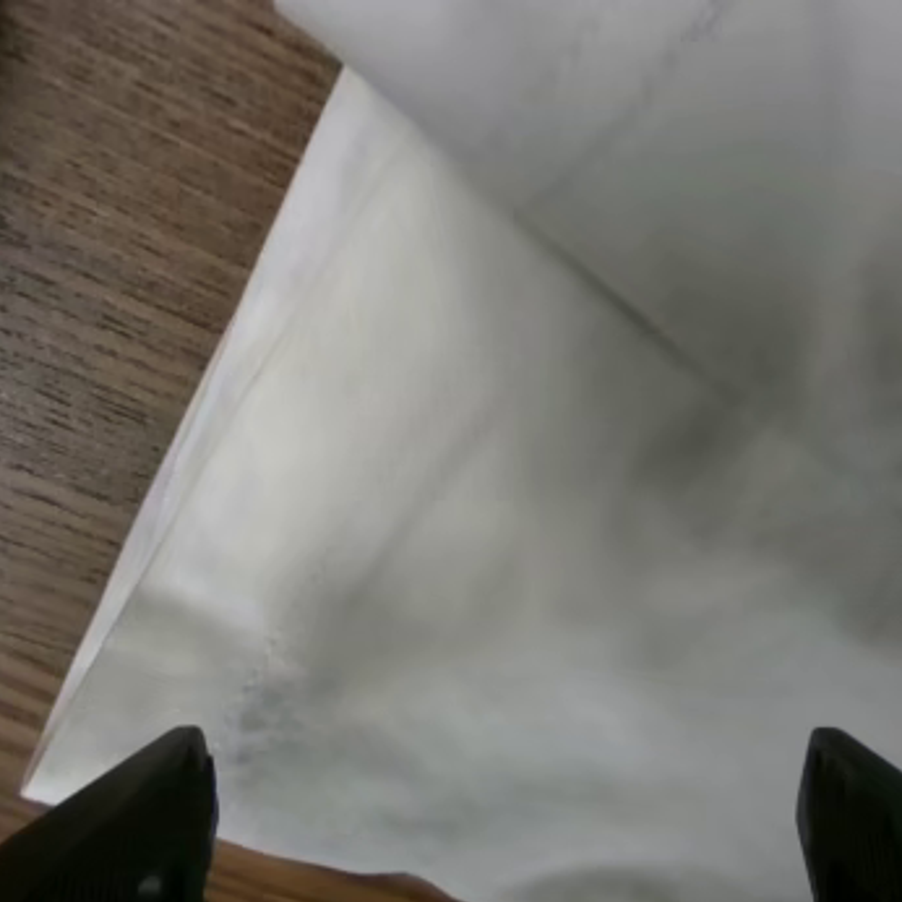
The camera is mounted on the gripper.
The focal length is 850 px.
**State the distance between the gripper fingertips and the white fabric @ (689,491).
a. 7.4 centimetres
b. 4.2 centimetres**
b

